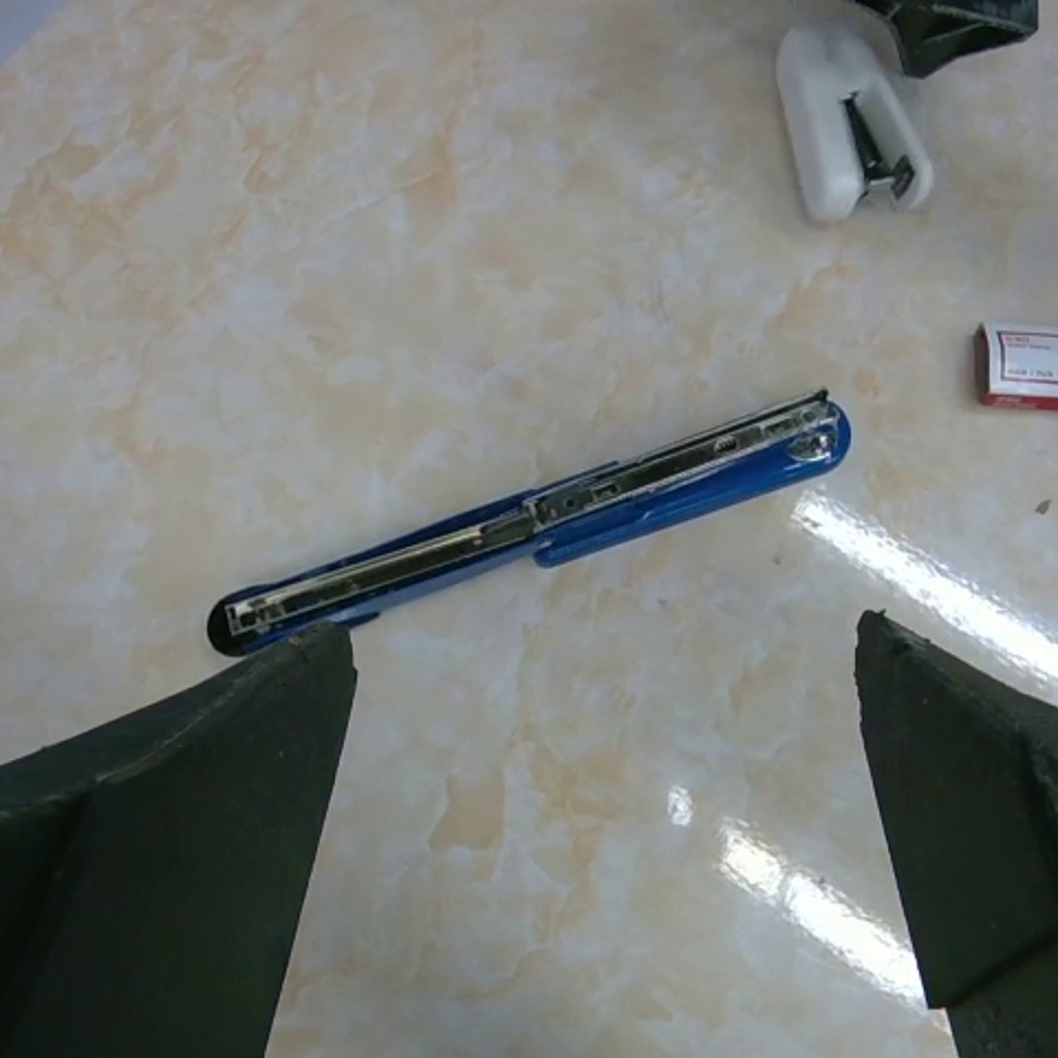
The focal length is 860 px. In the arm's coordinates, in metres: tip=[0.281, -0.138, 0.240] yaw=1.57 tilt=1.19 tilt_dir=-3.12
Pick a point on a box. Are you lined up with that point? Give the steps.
Box: pixel (1054, 369)
Spot straight below the gripper: (642, 743)
Error right in the picture ≈ 0.187 m
Error up in the picture ≈ 0.158 m
Picture right, in the arm's axes = (cos(yaw), sin(yaw)) = (cos(1.57), sin(1.57)) = (0.001, 1.000)
Picture up, in the arm's axes = (-sin(yaw), cos(yaw)) = (-1.000, 0.001)
Move = error right · picture right + error up · picture up = 0.187 · (0.001, 1.000) + 0.158 · (-1.000, 0.001) = (-0.158, 0.187) m
Target = tip + move = (0.281, -0.138) + (-0.158, 0.187) = (0.123, 0.049) m
Distance to move = √((-0.158)² + 0.187²) = 0.245 m
Lined up (within 0.02 m)? 0.245 ≥ 0.02, so no
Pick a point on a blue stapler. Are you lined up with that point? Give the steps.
Blue stapler: pixel (781, 446)
Spot straight below the gripper: (642, 743)
Error right in the picture ≈ 0.063 m
Error up in the picture ≈ 0.123 m
Picture right, in the arm's axes = (cos(yaw), sin(yaw)) = (cos(1.57), sin(1.57)) = (0.001, 1.000)
Picture up, in the arm's axes = (-sin(yaw), cos(yaw)) = (-1.000, 0.001)
Move = error right · picture right + error up · picture up = 0.063 · (0.001, 1.000) + 0.123 · (-1.000, 0.001) = (-0.123, 0.063) m
Target = tip + move = (0.281, -0.138) + (-0.123, 0.063) = (0.158, -0.075) m
Distance to move = √((-0.123)² + 0.063²) = 0.138 m
Lined up (within 0.02 m)? 0.138 ≥ 0.02, so no
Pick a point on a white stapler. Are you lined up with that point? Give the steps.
White stapler: pixel (854, 133)
Spot straight below the gripper: (642, 743)
Error right in the picture ≈ 0.110 m
Error up in the picture ≈ 0.284 m
Picture right, in the arm's axes = (cos(yaw), sin(yaw)) = (cos(1.57), sin(1.57)) = (0.001, 1.000)
Picture up, in the arm's axes = (-sin(yaw), cos(yaw)) = (-1.000, 0.001)
Move = error right · picture right + error up · picture up = 0.110 · (0.001, 1.000) + 0.284 · (-1.000, 0.001) = (-0.284, 0.110) m
Target = tip + move = (0.281, -0.138) + (-0.284, 0.110) = (-0.003, -0.028) m
Distance to move = √((-0.284)² + 0.110²) = 0.305 m
Lined up (within 0.02 m)? 0.305 ≥ 0.02, so no
